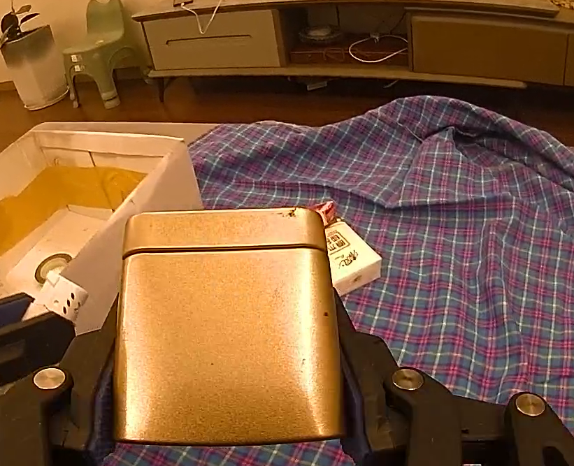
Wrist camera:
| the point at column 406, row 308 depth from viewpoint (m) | 0.35 |
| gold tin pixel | column 224, row 327 |
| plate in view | No |
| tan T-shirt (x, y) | Tan T-shirt not visible |
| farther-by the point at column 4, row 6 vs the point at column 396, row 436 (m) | 1.97 |
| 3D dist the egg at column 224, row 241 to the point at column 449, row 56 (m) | No egg in view |
